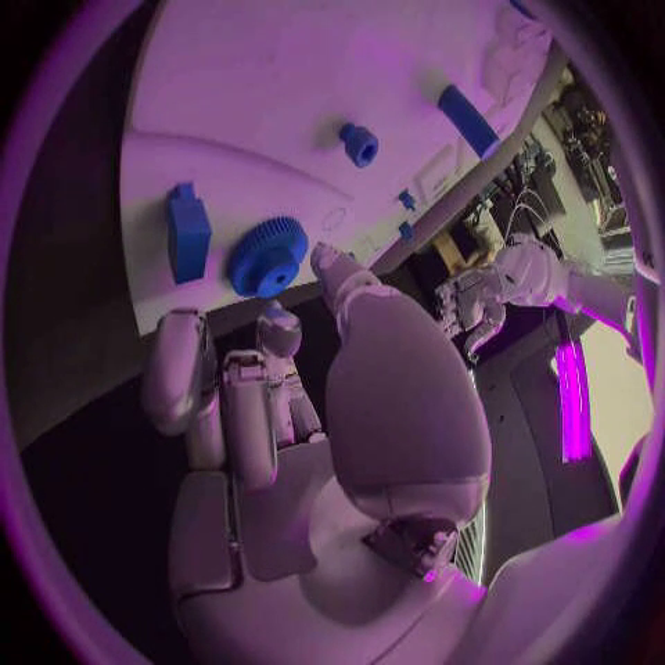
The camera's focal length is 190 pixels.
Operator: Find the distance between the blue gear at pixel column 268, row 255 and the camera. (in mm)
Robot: 110 millimeters.
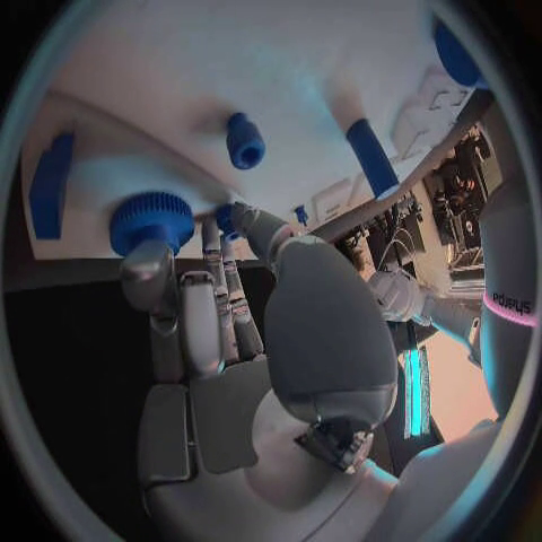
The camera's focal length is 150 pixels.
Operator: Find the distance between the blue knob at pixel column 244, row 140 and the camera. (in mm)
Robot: 49 millimeters.
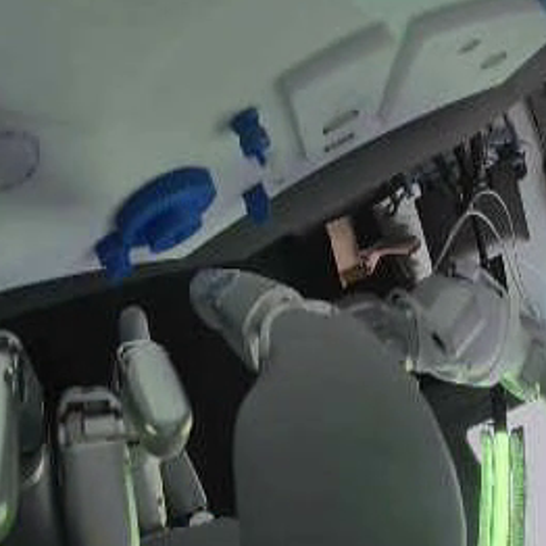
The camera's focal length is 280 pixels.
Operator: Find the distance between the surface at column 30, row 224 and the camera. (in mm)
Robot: 93 millimeters.
